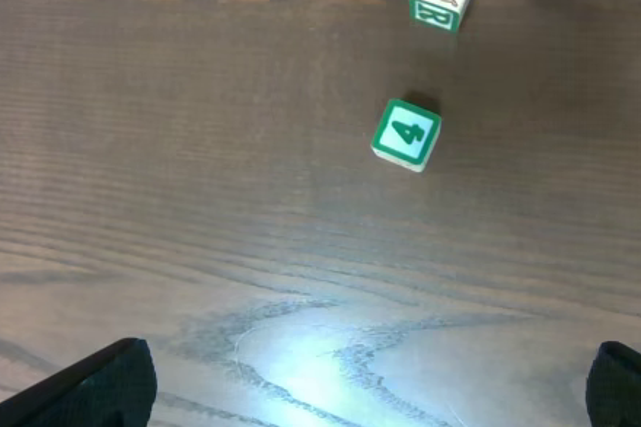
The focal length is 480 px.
What is the fingertip distance to the green-marked cube at (410, 126)?
a. 4.1 centimeters
b. 8.5 centimeters
c. 35.6 centimeters
d. 17.4 centimeters
d. 17.4 centimeters
Quick one: in the hand's frame, is the green block at (429, 13) up or down from the tool line, and how far?
a. up 4.7 centimeters
b. down 4.7 centimeters
a. up 4.7 centimeters
Before grasping the green block at (429, 13), should you move the gripper right?
a. Yes
b. No
a. Yes
How deep is the green block at (429, 13) relative to the fingertips, in the gripper's pointing direction?
a. 10.1 centimeters
b. 21.8 centimeters
b. 21.8 centimeters
